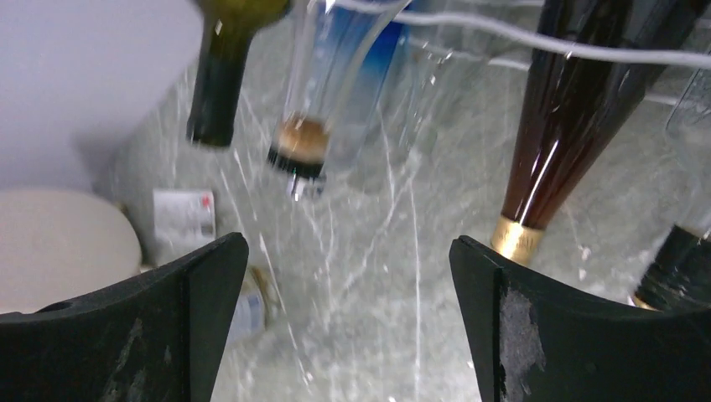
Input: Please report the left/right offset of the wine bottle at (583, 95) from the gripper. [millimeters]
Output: Best guess: 126 mm to the right.
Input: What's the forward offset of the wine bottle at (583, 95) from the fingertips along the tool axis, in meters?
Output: Approx. 0.088 m.
